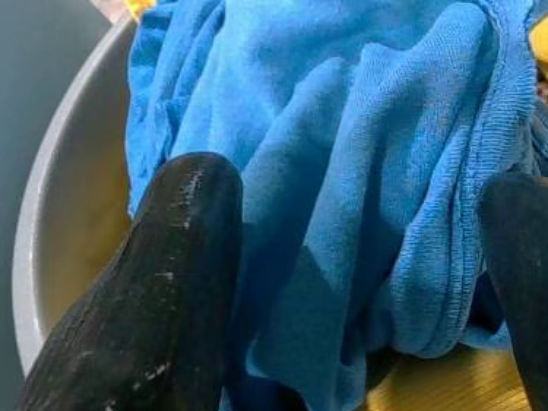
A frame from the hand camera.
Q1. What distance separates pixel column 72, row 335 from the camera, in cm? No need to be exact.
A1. 7 centimeters.

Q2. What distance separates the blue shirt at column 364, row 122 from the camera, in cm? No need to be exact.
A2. 11 centimeters.

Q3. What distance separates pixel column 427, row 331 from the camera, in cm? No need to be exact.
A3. 11 centimeters.

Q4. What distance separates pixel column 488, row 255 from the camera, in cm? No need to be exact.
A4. 10 centimeters.

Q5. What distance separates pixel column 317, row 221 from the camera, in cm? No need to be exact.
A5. 11 centimeters.

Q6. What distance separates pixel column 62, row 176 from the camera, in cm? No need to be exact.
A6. 31 centimeters.

